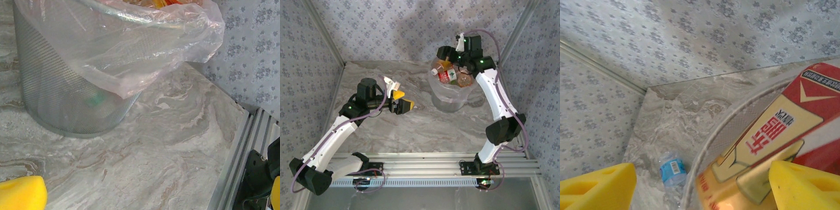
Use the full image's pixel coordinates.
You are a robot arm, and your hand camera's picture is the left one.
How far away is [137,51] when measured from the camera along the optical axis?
0.832 feet

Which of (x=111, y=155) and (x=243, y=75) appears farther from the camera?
(x=243, y=75)

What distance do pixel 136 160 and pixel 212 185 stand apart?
179mm

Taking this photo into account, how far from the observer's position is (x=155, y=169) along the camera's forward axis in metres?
0.450

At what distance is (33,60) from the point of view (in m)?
0.315

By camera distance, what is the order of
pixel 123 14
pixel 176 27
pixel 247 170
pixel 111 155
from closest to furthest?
1. pixel 123 14
2. pixel 176 27
3. pixel 111 155
4. pixel 247 170

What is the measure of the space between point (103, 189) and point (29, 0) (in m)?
0.300

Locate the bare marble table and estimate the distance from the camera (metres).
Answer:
[140,167], 0.441 metres

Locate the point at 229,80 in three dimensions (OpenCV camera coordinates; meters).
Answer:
(0.308, -0.084, 0.760)

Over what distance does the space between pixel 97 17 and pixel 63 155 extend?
26.9 centimetres

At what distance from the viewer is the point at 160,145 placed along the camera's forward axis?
0.491 metres

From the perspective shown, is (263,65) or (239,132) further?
(263,65)

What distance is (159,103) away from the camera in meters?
0.566

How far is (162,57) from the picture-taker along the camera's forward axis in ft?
0.886

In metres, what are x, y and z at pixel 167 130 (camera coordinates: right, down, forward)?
(0.065, 0.058, 0.525)

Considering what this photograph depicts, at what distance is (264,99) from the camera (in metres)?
0.724

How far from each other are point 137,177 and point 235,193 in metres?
0.234

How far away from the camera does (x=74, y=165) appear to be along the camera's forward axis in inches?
15.57
